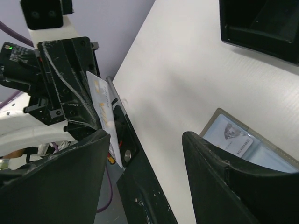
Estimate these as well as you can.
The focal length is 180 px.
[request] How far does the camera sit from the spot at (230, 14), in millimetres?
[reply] 257 mm
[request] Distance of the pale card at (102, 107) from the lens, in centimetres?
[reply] 16.8 cm
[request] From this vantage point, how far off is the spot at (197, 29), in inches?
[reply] 15.1 in
